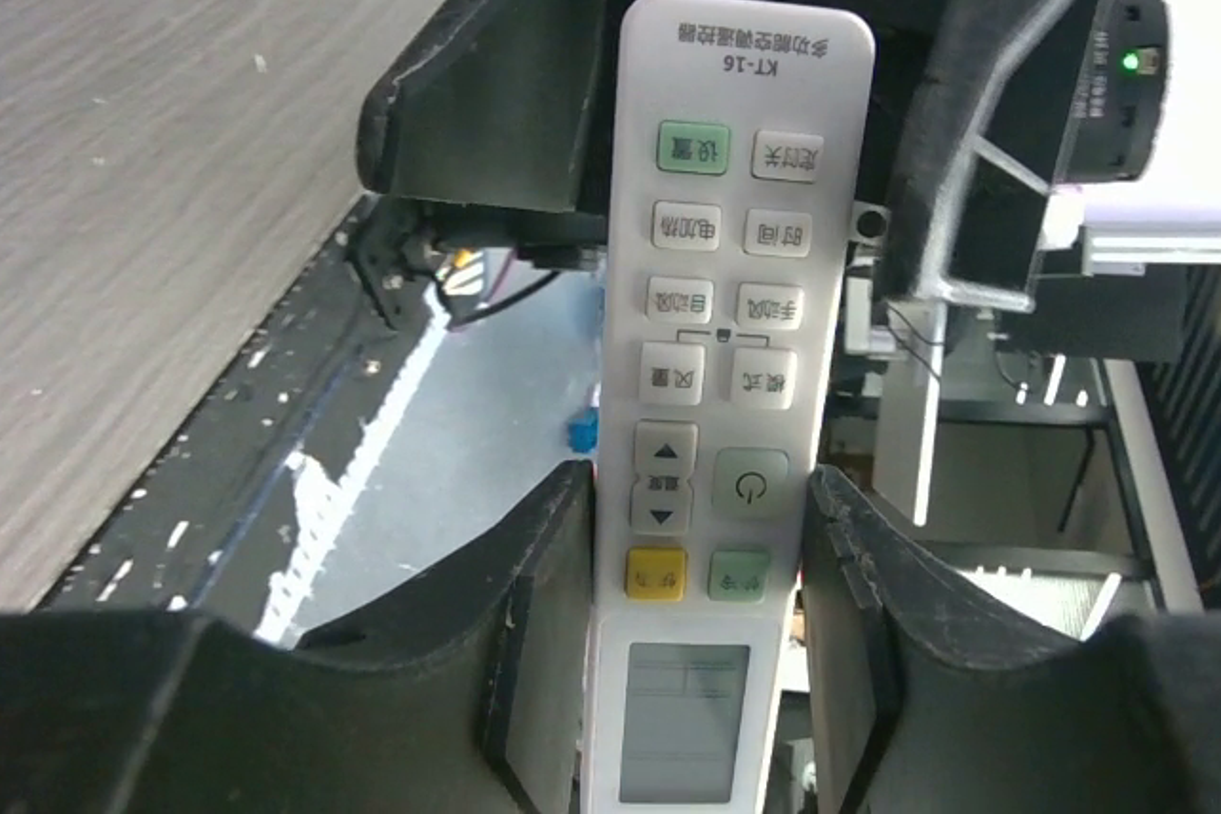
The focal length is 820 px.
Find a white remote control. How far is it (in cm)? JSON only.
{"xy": [748, 73], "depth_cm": 11.3}
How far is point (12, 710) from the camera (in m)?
0.03
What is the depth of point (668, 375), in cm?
12.6
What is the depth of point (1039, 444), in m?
4.86
